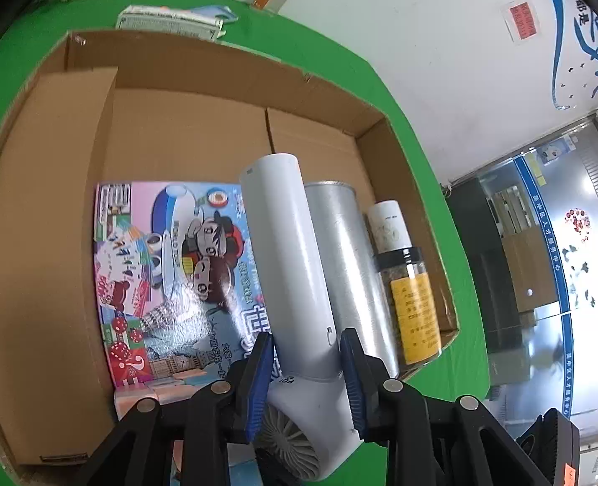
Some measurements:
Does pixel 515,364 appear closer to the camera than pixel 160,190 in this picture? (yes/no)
No
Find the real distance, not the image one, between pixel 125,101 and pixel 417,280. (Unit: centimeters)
36.0cm
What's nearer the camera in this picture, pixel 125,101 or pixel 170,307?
Pixel 170,307
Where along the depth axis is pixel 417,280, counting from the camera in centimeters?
23.2cm
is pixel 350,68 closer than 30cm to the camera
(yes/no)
No
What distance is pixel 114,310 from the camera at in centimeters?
11.9cm
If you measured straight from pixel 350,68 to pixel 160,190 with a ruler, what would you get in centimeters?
73.3cm
